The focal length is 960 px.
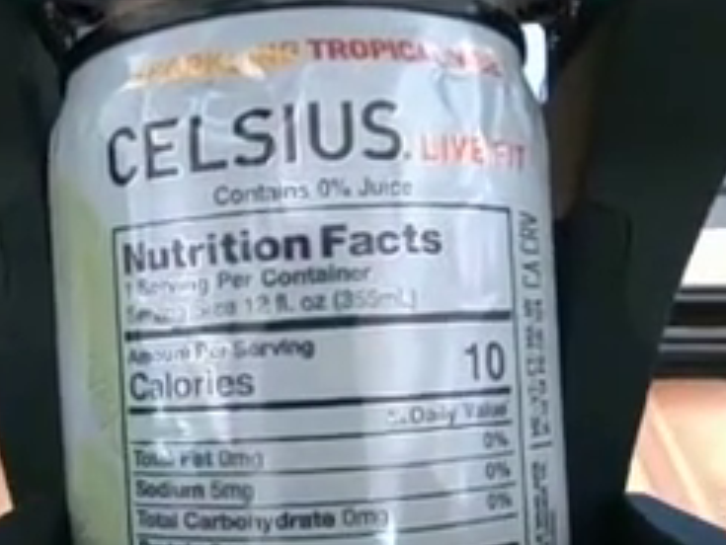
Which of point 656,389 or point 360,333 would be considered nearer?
point 360,333

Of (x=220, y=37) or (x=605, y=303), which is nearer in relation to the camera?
(x=220, y=37)

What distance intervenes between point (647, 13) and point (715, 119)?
0.015 metres

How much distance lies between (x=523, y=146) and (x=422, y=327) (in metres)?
0.022

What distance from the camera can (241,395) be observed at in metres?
0.087

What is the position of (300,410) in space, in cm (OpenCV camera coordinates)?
(-0.6, 1.3, 8.7)

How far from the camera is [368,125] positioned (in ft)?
0.292

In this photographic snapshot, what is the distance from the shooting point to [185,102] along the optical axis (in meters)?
0.089

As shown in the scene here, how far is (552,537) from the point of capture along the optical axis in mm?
99

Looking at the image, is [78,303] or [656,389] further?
[656,389]

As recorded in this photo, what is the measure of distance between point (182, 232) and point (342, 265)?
0.015m

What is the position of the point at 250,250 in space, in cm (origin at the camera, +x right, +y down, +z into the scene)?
(-1.0, -0.2, 8.7)

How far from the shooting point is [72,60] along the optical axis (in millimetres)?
102

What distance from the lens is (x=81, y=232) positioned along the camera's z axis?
9.4cm

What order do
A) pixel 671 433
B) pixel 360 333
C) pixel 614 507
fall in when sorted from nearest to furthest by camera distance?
pixel 360 333, pixel 614 507, pixel 671 433

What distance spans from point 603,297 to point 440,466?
34 mm

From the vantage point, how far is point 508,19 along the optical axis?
0.103 metres

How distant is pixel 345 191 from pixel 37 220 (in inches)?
1.62

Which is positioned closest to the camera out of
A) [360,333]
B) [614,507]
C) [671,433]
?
[360,333]

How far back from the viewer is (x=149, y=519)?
0.293ft

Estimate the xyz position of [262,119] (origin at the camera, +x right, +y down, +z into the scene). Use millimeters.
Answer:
(-9, -14, 88)

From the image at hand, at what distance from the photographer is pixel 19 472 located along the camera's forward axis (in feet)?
0.358
